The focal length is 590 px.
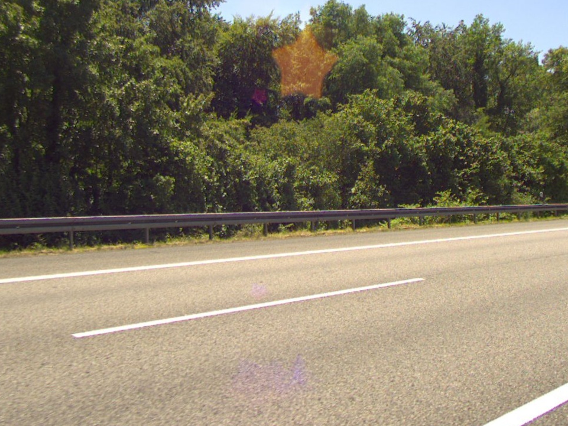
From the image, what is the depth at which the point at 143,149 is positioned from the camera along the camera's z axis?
18.8 metres

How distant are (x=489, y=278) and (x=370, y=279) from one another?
1948 millimetres

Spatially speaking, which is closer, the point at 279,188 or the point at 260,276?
the point at 260,276

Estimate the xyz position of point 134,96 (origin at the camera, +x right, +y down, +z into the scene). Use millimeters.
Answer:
(-4896, -3673, 18794)

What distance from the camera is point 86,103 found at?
670 inches

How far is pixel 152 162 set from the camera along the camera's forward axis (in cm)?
1827

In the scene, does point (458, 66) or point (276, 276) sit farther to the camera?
point (458, 66)

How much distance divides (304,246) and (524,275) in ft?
17.5

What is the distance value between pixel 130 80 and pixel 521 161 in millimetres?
26267

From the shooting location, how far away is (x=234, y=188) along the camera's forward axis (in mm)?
20515

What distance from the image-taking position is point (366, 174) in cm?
2651

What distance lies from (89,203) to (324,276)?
11380mm

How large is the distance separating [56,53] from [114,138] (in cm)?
273

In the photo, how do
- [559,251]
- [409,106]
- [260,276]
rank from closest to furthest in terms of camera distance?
[260,276], [559,251], [409,106]

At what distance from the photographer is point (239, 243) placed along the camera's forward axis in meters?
14.5

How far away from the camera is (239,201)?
22.5m

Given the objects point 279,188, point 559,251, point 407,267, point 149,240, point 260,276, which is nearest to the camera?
point 260,276

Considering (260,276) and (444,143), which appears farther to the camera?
(444,143)

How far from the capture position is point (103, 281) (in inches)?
340

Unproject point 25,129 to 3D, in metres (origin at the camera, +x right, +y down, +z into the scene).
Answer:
(-7.77, -2.40, 17.21)

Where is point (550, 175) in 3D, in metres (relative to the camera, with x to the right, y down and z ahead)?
(15.82, -2.17, 35.64)

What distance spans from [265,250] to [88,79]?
760cm

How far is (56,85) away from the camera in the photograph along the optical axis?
58.7 feet
